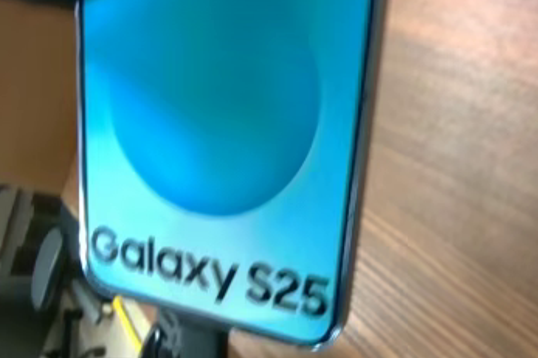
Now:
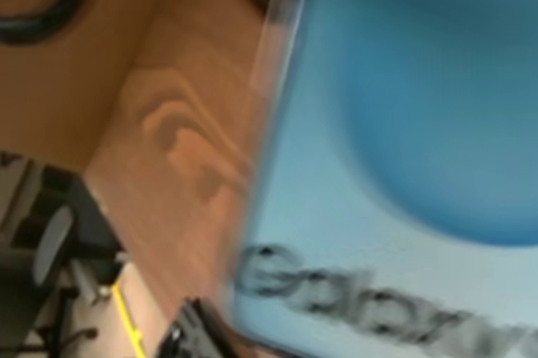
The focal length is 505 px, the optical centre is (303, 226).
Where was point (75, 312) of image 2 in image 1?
[81, 332]
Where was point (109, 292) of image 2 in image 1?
[111, 308]
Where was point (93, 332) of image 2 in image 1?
[101, 350]
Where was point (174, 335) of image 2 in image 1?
[155, 335]
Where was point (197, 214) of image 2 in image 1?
hidden
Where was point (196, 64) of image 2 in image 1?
hidden
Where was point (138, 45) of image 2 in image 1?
hidden
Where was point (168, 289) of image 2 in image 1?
hidden
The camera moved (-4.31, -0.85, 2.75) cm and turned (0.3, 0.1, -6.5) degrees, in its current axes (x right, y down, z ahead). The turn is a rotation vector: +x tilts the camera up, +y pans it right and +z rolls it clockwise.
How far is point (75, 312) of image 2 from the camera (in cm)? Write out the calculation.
Match in image 1: (81, 332)
Lens distortion: small
With the camera's turn undone = (81, 332) rotated by (-0.3, -0.1, 6.5) degrees = (69, 309)
Parallax in x = 69 - 75 = -6 px, too small to triangulate
Estimated depth ~ 247.9 cm
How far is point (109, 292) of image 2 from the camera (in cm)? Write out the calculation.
Match in image 1: (111, 308)
Lens distortion: small
With the camera's turn undone = (111, 308) rotated by (-0.3, -0.1, 6.5) degrees = (102, 288)
Parallax in x = 102 - 109 = -7 px, too small to triangulate
Estimated depth ~ 226.4 cm
